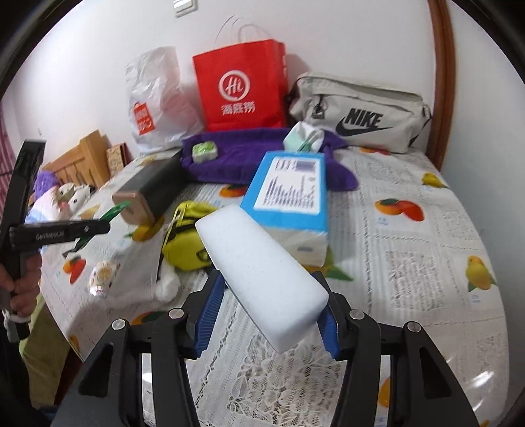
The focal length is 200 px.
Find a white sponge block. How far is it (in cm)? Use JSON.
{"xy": [283, 300], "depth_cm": 8.4}
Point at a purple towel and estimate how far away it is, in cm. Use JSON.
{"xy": [243, 150], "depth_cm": 44.6}
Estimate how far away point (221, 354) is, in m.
0.144
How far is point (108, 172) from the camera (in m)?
0.813
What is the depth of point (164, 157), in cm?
50.8
